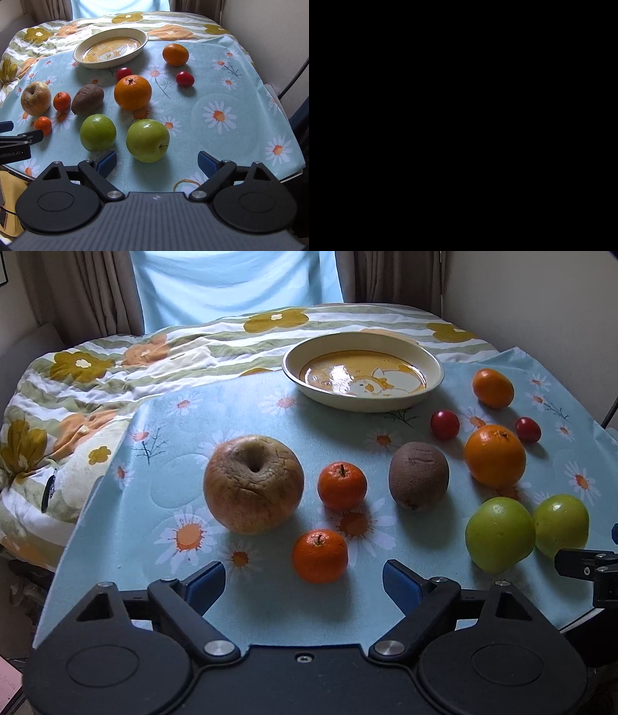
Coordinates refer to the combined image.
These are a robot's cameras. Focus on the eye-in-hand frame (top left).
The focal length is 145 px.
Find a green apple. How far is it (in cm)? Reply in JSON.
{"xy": [147, 139], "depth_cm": 16.0}
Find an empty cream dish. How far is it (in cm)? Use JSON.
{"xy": [133, 52], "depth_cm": 28.0}
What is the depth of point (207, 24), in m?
0.915
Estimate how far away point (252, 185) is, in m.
0.055
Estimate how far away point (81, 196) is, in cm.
5.0
